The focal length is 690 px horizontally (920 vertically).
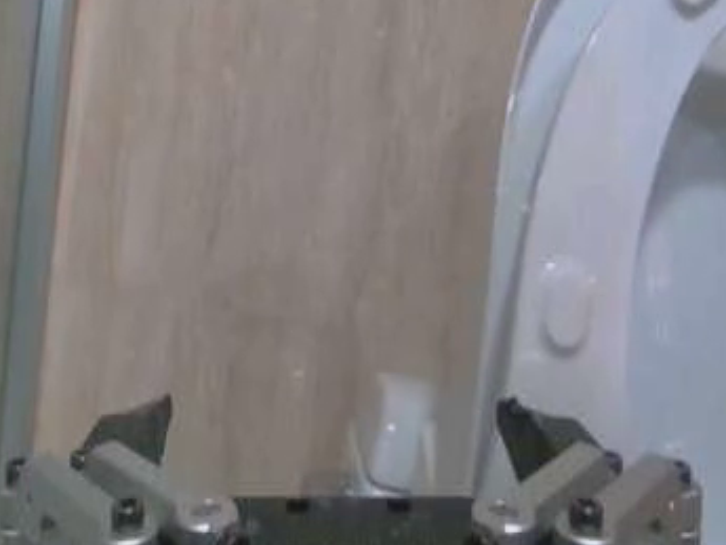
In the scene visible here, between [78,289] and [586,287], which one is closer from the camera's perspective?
[586,287]

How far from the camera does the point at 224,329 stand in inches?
27.80

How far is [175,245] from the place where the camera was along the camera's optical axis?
687mm

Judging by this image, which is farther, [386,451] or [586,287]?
[386,451]

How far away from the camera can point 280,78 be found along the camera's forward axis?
0.683 metres

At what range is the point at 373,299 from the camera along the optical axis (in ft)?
2.422

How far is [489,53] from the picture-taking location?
72.7cm

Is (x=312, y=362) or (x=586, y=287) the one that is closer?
(x=586, y=287)

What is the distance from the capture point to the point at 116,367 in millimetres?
693

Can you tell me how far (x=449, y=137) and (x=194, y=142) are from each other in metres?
0.267

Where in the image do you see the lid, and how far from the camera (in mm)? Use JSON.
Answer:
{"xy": [539, 112], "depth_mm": 436}

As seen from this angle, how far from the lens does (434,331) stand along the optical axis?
2.503ft

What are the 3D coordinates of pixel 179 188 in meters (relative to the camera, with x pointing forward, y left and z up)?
(0.676, 0.188, 0.065)

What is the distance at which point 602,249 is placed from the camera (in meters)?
0.425

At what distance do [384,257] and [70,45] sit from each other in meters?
0.361

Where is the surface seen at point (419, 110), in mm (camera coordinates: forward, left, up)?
(722, -57, 131)

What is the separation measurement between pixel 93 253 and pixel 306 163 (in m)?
0.231

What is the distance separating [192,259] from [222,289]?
38mm
